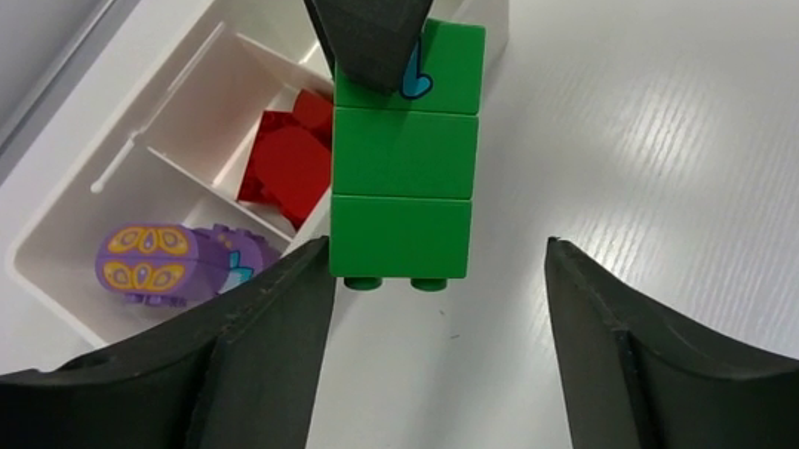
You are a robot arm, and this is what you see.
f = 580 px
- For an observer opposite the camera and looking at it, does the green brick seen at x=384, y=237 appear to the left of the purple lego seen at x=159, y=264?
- yes
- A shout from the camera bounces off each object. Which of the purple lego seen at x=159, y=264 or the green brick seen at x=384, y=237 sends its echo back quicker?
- the green brick
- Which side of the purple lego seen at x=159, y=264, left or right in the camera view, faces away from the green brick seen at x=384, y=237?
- left
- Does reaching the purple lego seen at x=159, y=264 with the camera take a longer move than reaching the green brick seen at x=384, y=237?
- yes
